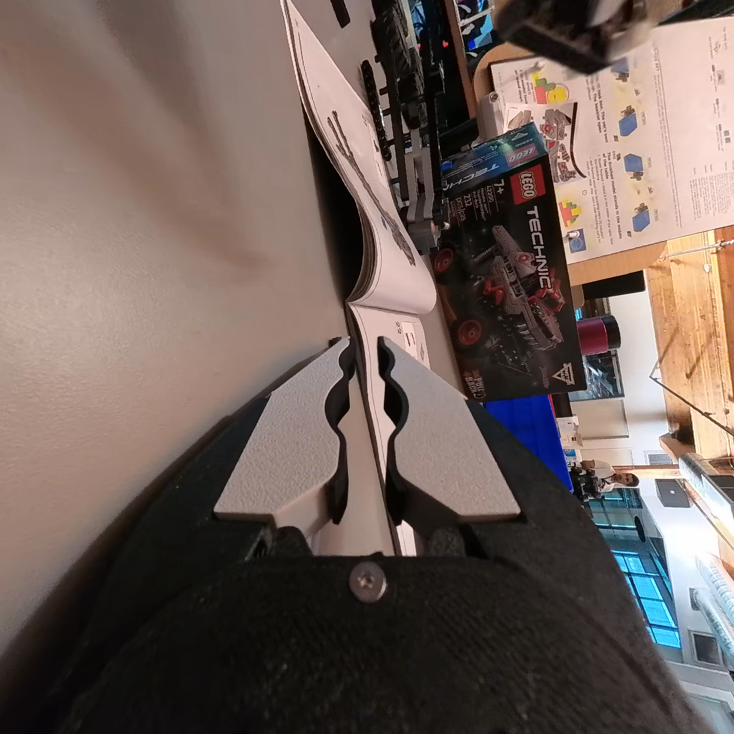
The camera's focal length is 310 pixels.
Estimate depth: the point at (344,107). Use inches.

About 8.9 inches.

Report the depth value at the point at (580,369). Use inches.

About 14.3 inches.

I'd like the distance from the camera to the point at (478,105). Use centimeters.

About 42.7 centimeters.

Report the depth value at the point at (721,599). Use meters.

About 4.619 meters.

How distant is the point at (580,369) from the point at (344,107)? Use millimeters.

About 358 millimeters.

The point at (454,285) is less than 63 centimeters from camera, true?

Yes.

